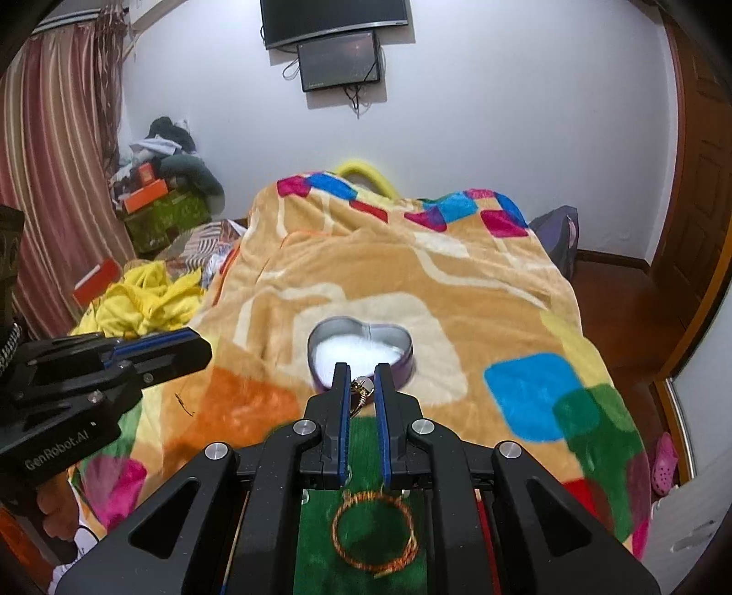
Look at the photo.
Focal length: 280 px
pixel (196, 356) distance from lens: 12.5 cm
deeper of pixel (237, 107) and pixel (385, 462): pixel (237, 107)
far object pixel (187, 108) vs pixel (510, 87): pixel (187, 108)
